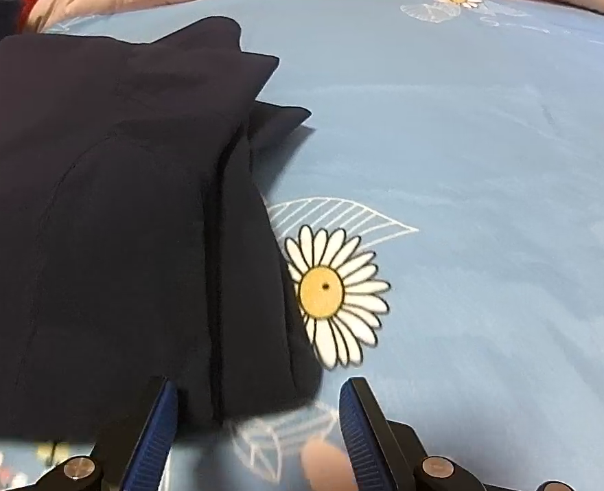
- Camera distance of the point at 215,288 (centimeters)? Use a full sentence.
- In camera coordinates, the point at 215,288 has a depth of 14.0 centimeters.
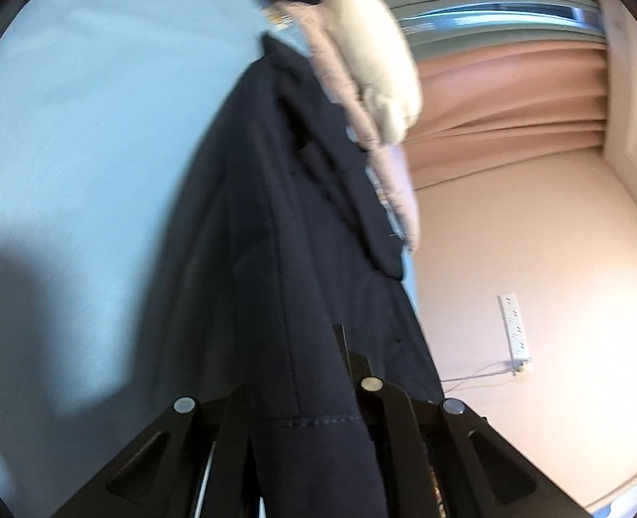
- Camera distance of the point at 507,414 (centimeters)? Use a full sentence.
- In camera coordinates, the point at 507,414 has a depth of 83.6 centimeters.
